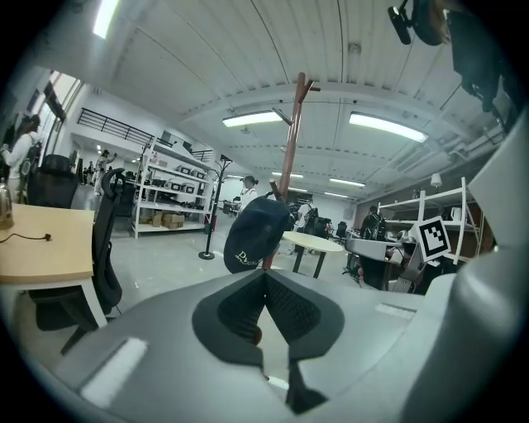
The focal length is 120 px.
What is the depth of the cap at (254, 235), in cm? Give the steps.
Actual size ≈ 12.3 cm
Edges: (233, 222), (275, 248)
Size in pixels = √((275 - 233)² + (248 - 222)²) = 49 px
Distance = focal length × actual size / size in pixels = 120 × 12.3 / 49 = 30.1 cm
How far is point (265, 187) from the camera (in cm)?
590.7
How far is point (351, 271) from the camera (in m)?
2.448
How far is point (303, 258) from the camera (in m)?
3.211
